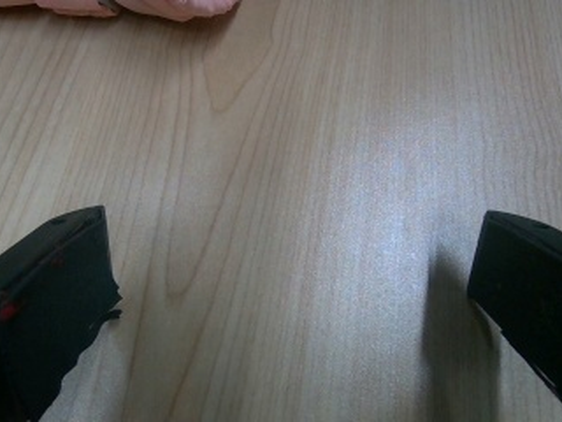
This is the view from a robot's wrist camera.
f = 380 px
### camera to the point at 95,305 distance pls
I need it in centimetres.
Estimated at 7.7 centimetres.

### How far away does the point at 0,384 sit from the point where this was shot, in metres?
It's 0.056 metres away.

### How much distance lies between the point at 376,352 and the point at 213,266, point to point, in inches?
That's roughly 1.8 inches.

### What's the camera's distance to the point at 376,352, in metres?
Somewhere near 0.095 metres.

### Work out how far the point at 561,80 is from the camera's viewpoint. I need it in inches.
The depth is 5.1 inches.

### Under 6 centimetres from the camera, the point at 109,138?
No.

